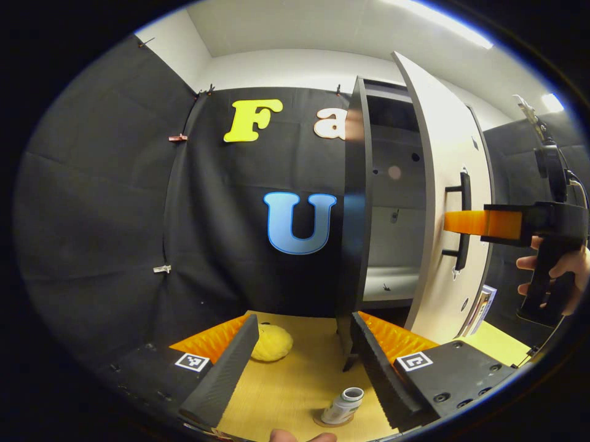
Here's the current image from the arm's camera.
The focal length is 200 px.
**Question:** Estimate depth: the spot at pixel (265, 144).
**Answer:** 85.1 cm

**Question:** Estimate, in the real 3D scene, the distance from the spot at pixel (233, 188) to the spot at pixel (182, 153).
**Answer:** 34.1 cm

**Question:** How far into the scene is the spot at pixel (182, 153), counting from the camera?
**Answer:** 78.9 cm

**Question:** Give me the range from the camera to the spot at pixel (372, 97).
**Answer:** 40.6 cm

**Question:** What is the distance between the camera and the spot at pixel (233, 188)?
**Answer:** 84.5 cm

